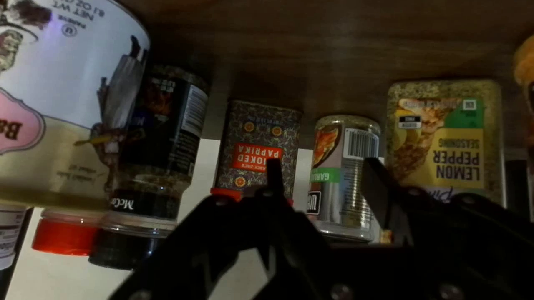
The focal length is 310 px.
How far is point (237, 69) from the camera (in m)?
0.203
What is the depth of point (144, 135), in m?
0.194
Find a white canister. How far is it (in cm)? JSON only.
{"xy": [75, 42], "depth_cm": 13.6}
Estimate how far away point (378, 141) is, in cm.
25.6
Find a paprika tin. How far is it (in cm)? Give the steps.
Position in the image: (260, 134)
Opposite edges: (220, 146), (296, 159)
Size in the image = √((296 − 220)² + (159 − 146)²) = 77 px
Actual size ≈ 6.1 cm
Depth = focal length × actual size ÷ size in the image = 310 × 6.1 ÷ 77 = 24.6 cm
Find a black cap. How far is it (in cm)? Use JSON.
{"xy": [121, 249], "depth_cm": 18.3}
